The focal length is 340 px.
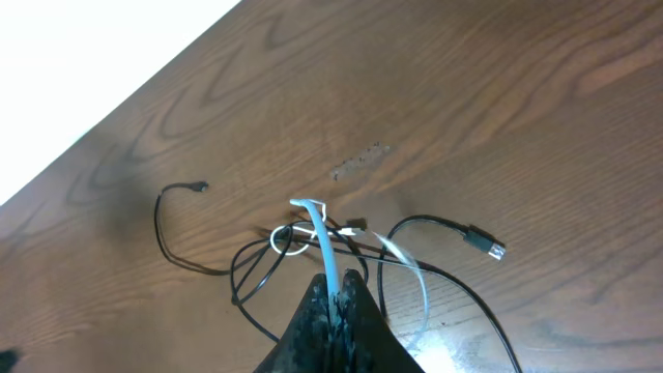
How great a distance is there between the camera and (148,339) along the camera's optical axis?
0.555 metres

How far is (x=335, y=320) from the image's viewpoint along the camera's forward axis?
68mm

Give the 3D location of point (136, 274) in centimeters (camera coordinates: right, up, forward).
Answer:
(-33.1, -15.3, 57.5)

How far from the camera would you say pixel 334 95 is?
0.433 meters

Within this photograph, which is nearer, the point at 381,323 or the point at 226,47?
the point at 381,323

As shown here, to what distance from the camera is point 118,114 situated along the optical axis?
61.6cm

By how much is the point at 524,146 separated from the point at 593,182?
0.067m

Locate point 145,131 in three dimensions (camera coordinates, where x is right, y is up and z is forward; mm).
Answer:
(-318, 94, 582)

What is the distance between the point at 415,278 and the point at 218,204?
303 millimetres

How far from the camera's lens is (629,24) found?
1.013 feet

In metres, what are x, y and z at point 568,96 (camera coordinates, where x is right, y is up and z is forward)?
(0.234, 0.086, 0.325)

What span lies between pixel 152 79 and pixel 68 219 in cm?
34.2

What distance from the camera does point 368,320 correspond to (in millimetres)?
67

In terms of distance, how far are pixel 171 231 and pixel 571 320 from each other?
0.539m

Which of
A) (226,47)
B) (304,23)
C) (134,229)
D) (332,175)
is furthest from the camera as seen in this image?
(134,229)

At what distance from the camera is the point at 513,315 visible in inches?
13.24

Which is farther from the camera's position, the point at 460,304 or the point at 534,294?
the point at 460,304

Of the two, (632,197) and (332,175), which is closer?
(632,197)

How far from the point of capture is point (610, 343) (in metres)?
0.303

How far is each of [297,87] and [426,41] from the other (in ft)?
0.567

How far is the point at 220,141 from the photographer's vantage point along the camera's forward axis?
0.510 m

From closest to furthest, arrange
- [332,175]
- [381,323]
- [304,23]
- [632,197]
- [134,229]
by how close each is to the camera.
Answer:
[381,323], [632,197], [332,175], [304,23], [134,229]

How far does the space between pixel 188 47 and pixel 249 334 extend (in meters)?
0.459
